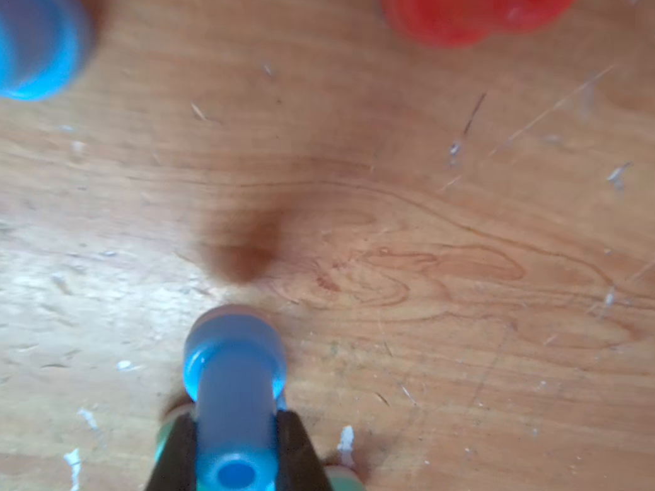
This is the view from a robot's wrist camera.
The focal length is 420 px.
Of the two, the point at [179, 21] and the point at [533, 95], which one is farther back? In this photo, of the point at [179, 21] and the point at [533, 95], the more distant one is the point at [533, 95].
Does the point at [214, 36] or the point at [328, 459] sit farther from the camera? Of the pair the point at [214, 36] and the point at [328, 459], the one farther out is the point at [328, 459].
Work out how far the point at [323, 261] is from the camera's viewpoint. The point at [323, 261] appears at a camera distance of 13.5 centimeters.
